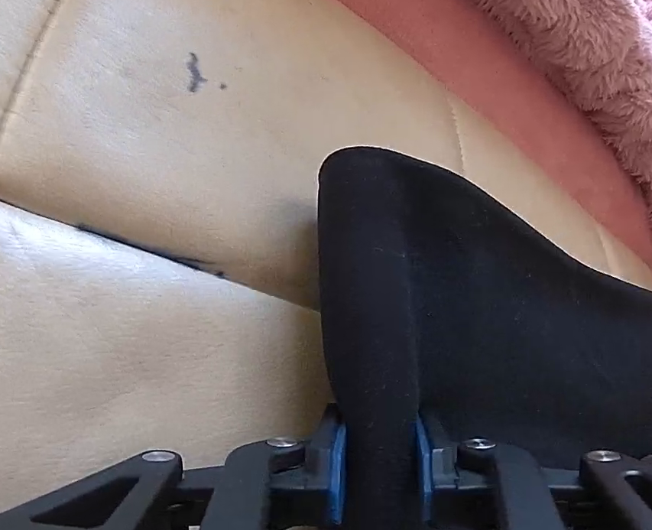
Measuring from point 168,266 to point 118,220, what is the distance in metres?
0.018

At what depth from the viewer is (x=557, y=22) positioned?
1.119 ft

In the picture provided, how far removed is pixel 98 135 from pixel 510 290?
149 millimetres

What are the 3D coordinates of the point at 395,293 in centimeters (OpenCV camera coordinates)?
(1.9, 0.8, 15.3)

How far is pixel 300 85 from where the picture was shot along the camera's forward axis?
210mm

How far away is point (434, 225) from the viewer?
0.183 meters

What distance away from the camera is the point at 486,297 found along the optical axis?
19.5 centimetres

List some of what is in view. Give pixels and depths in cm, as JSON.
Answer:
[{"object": "black pants", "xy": [484, 300], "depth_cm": 19.4}, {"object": "fluffy pink blanket", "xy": [575, 2], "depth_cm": 33.7}]

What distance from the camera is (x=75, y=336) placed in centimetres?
12.7

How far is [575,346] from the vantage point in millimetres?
220

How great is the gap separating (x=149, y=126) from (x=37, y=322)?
0.066 m

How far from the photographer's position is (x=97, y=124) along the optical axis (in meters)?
0.147

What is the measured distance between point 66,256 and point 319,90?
123mm

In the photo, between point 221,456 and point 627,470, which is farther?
point 221,456

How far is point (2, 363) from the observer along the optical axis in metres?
0.113

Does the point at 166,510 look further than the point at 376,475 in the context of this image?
No

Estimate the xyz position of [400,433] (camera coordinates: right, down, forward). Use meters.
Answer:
(0.018, 0.042, 0.139)
